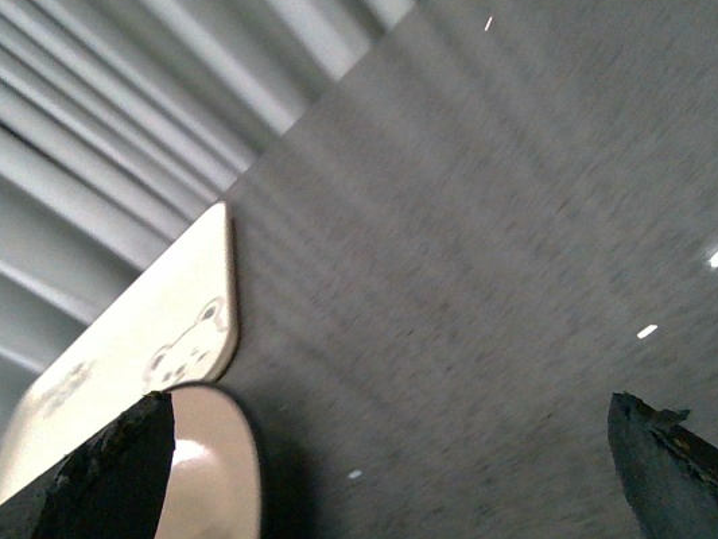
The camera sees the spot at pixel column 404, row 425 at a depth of 24.4 centimetres.
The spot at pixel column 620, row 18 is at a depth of 32.9 centimetres.
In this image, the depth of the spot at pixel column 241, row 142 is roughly 62.0 centimetres.
